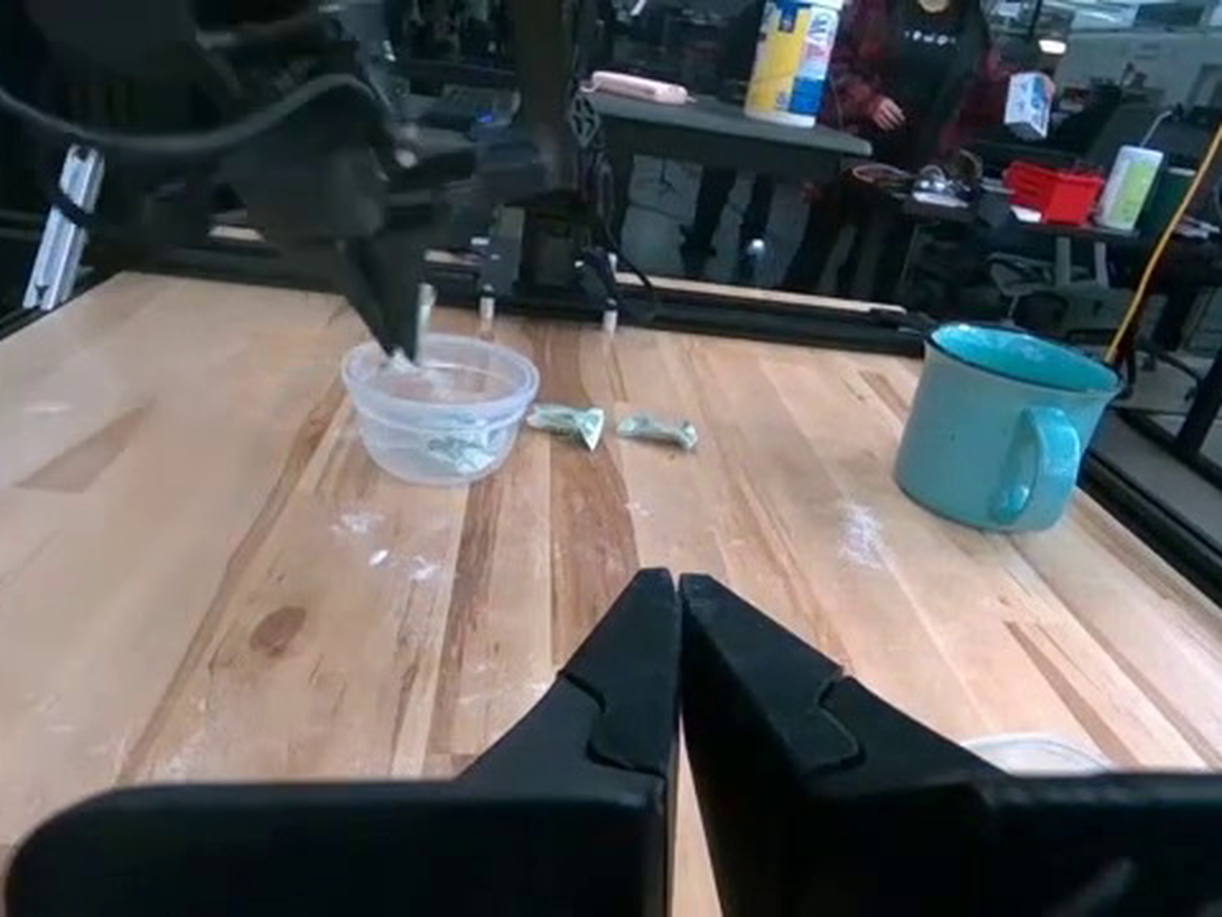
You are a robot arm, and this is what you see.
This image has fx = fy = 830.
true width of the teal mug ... 0.096 m
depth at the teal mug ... 0.449 m
